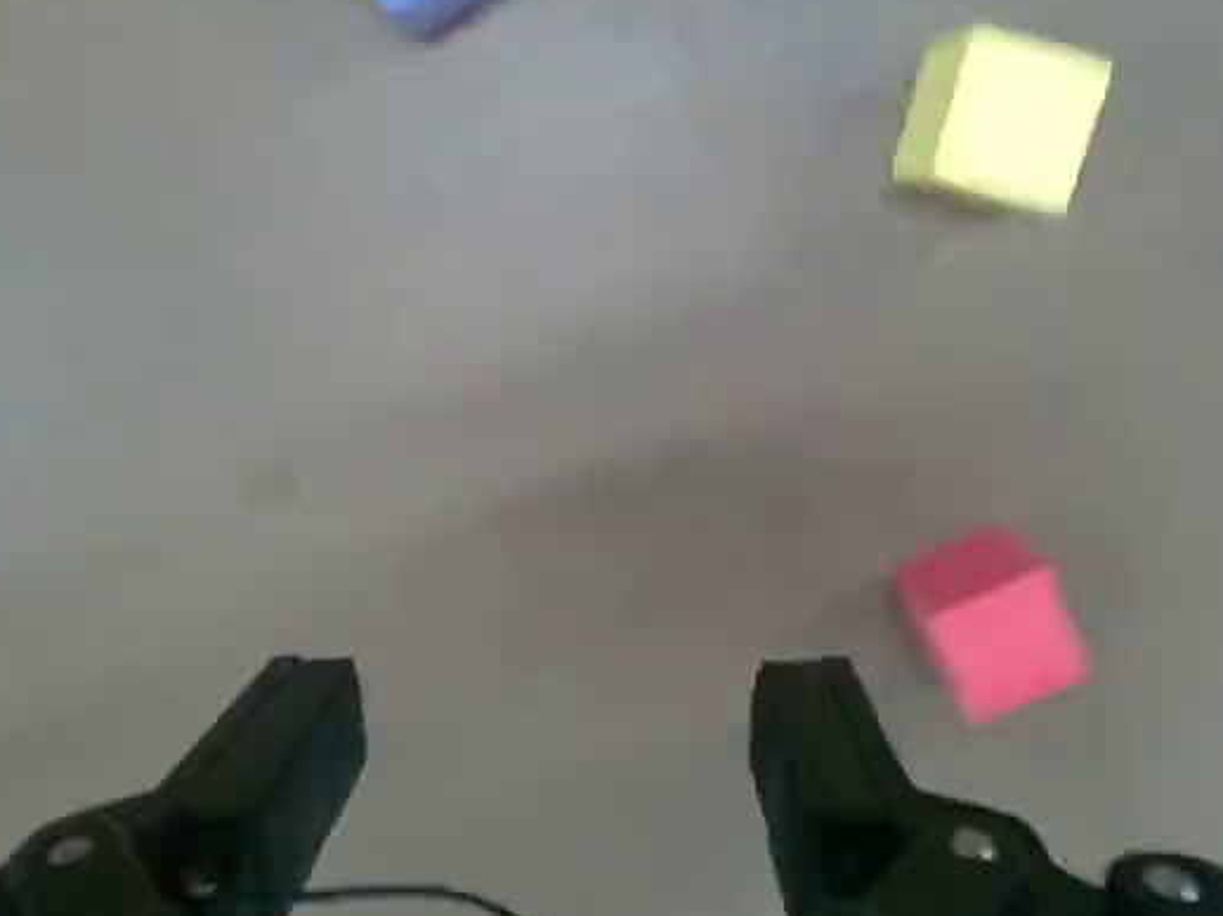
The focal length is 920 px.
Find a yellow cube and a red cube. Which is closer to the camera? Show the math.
Yellow cube: pixel (1004, 109), depth: about 37.4 cm
Red cube: pixel (983, 596), depth: about 42.5 cm
Depths: 37.4 < 42.5
Answer: yellow cube
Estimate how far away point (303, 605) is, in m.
0.48
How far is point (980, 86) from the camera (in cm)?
37.1
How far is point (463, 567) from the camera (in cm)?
47.7
